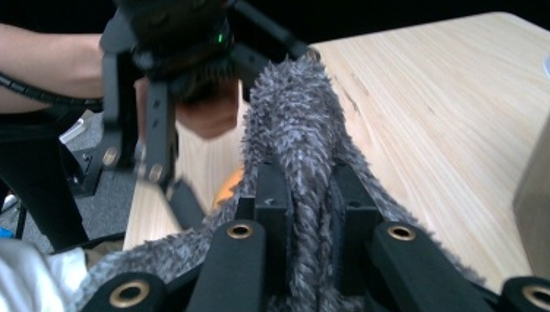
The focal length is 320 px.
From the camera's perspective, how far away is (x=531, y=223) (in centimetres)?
23.4

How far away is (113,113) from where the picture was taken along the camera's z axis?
14.5cm

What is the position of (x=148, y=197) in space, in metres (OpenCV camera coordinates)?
(-0.129, 0.042, 0.321)

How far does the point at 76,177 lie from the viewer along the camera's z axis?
1.29 metres

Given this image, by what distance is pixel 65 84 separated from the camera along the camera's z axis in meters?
0.29

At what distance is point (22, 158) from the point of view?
39.8 cm

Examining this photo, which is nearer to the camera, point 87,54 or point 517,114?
point 87,54

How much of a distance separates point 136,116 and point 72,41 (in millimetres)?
186

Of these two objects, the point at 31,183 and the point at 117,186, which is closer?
the point at 31,183

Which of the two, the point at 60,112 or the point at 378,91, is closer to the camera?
the point at 60,112

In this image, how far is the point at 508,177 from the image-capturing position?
292 mm

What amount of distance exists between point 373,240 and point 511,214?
26.2 centimetres

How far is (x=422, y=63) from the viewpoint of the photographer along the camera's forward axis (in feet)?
1.49

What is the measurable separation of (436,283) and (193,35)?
15.1 centimetres

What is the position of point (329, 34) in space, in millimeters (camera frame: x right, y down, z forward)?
(105, -233, 610)

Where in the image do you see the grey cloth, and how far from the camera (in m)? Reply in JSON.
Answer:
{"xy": [304, 172], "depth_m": 0.085}

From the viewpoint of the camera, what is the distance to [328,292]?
79mm

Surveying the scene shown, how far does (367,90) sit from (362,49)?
12.0cm
